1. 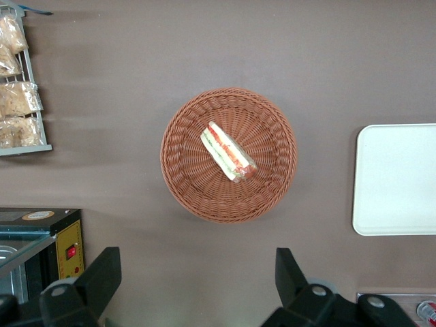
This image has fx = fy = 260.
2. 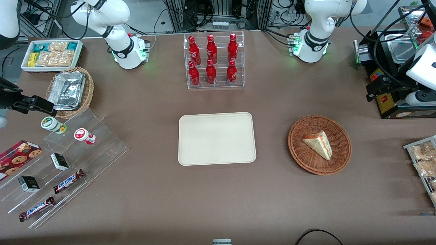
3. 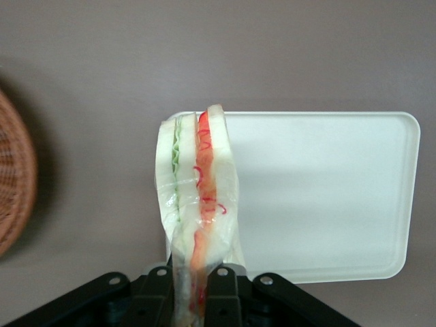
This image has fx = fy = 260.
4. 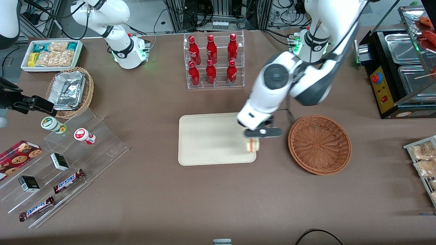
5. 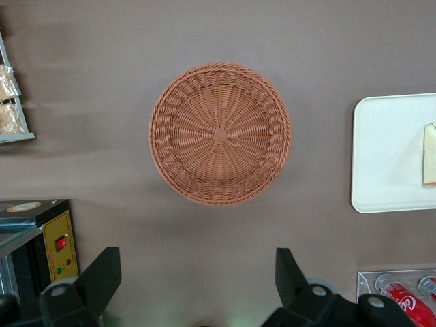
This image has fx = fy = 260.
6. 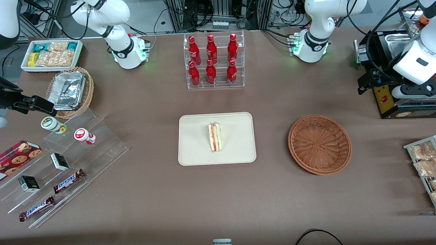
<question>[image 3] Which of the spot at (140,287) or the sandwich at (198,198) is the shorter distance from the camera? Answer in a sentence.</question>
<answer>Between the sandwich at (198,198) and the spot at (140,287), the nearer to the camera turns out to be the spot at (140,287).</answer>
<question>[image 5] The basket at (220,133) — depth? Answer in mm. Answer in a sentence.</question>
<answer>By my estimate, the basket at (220,133) is 582 mm from the camera.</answer>
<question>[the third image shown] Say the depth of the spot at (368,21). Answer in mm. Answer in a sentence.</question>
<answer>By my estimate, the spot at (368,21) is 369 mm from the camera.</answer>
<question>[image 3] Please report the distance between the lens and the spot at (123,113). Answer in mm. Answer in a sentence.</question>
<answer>The estimated depth of the spot at (123,113) from the camera is 365 mm.</answer>
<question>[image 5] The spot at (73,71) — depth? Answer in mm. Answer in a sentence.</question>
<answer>In camera coordinates, the spot at (73,71) has a depth of 571 mm.</answer>
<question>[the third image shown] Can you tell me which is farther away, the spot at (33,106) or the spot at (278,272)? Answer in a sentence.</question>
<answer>Comparing the spot at (278,272) and the spot at (33,106), the more distant object is the spot at (278,272).</answer>
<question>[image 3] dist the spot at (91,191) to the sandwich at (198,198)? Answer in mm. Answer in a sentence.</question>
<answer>The spot at (91,191) and the sandwich at (198,198) sit about 289 mm from each other.</answer>
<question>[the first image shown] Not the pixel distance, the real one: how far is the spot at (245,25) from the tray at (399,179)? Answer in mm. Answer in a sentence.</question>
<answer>A string stretched from the spot at (245,25) to the tray at (399,179) would measure 502 mm.</answer>
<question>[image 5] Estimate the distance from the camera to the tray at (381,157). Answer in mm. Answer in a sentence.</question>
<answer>The camera is separated from the tray at (381,157) by 601 mm.</answer>
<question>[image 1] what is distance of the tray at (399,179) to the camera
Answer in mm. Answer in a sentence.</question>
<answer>Seen from the camera, the tray at (399,179) lies at a depth of 619 mm.</answer>
